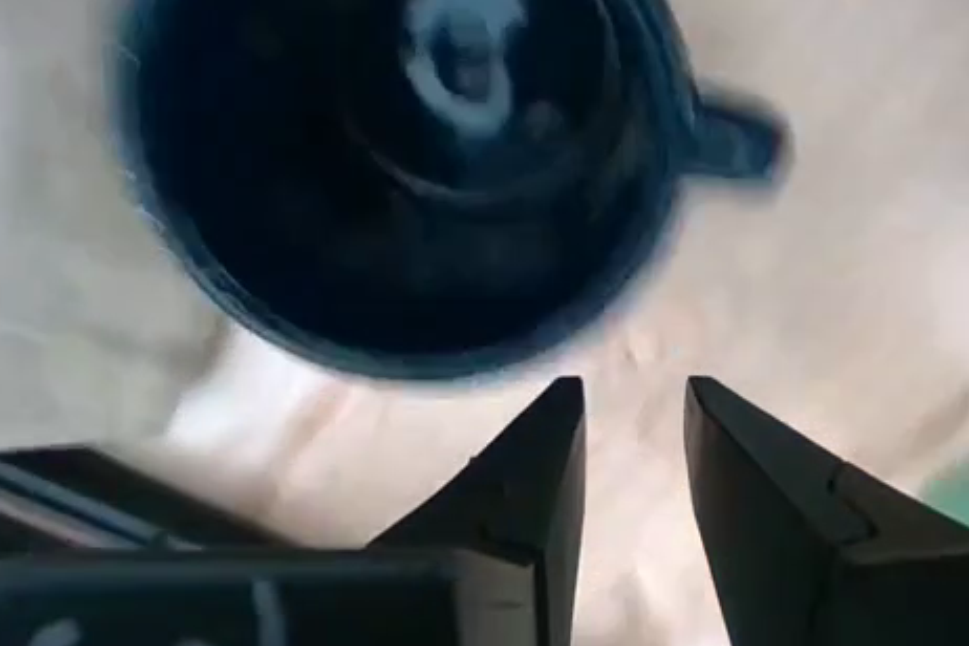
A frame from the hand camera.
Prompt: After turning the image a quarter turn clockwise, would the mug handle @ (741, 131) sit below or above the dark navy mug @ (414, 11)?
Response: below

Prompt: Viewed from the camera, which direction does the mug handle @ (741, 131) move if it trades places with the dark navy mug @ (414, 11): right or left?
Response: left

